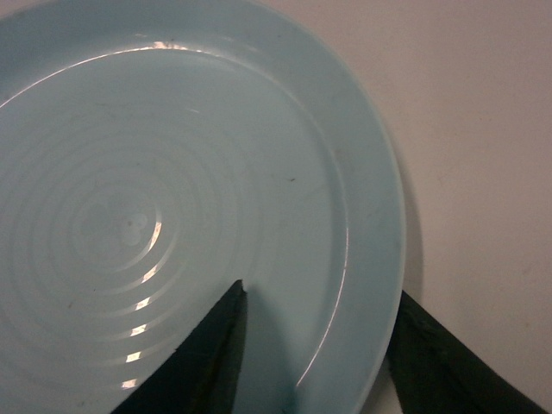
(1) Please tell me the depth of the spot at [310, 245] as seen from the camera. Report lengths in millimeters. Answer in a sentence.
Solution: Along the camera's viewing axis, the spot at [310, 245] is 107 mm out.
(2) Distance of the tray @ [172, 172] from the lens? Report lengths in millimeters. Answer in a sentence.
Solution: From the viewpoint of this photo, the tray @ [172, 172] is 120 mm away.
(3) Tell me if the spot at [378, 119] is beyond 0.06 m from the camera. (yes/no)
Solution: Yes
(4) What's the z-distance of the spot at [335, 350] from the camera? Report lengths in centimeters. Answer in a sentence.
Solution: The depth of the spot at [335, 350] is 9.4 cm.
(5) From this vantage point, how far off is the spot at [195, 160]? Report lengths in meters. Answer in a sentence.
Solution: The spot at [195, 160] sits 0.120 m from the camera.
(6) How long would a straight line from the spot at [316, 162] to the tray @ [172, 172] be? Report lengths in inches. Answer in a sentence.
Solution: distance from the spot at [316, 162] to the tray @ [172, 172] is roughly 2.0 in
